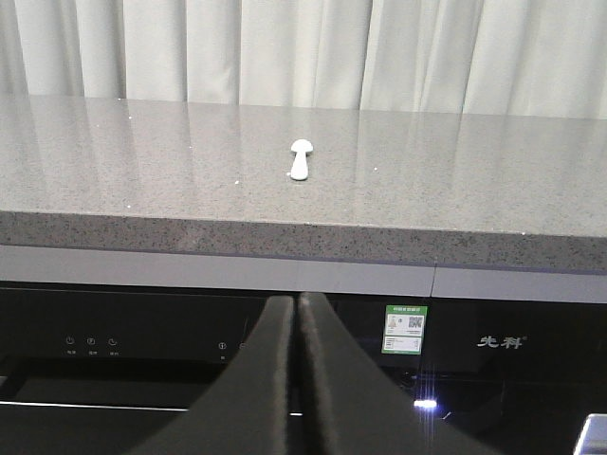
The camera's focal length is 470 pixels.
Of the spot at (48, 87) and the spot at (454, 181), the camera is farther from the spot at (48, 87).
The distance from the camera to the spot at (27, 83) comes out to 1086 millimeters.
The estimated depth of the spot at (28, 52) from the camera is 1060 millimeters.
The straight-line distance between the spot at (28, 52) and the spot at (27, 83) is 70 millimeters.
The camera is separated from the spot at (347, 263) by 501 millimeters.
